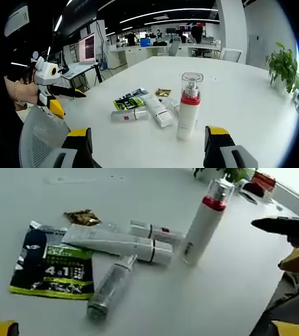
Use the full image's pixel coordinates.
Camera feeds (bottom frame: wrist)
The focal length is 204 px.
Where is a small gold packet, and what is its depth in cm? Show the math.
Position in the image: (82, 218)
Edges: (67, 218), (98, 218)
Size in the image = 98 - 67 = 31 px
True size ≈ 6.6 cm
Depth = focal length × true size / size in the image = 204 × 6.6 / 31 = 43.4 cm
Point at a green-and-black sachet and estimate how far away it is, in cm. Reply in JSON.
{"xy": [54, 264], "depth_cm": 28.1}
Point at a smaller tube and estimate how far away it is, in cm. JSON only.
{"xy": [156, 231], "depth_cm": 40.0}
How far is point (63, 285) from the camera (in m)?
0.26
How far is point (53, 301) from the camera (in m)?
0.23
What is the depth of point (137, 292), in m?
0.29
